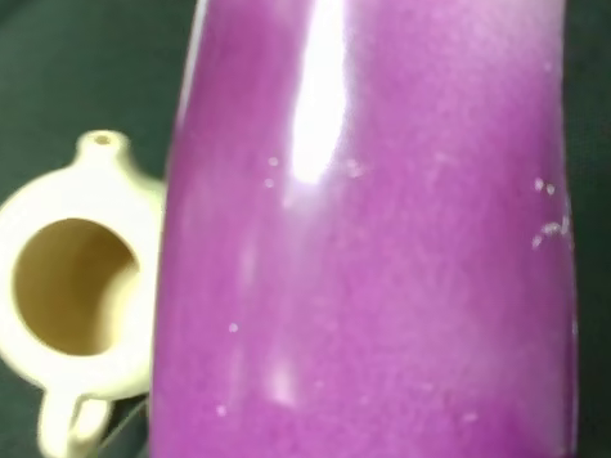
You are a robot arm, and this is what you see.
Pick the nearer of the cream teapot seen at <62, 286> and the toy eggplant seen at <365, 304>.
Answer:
The toy eggplant.
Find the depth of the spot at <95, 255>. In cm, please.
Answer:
Around 29.9cm.
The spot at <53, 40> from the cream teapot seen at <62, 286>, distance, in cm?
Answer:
Around 10.6cm.
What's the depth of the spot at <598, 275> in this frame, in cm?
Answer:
Around 31.3cm.
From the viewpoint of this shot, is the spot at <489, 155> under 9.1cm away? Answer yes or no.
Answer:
Yes.
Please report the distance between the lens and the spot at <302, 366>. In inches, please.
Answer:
Around 2.7in.
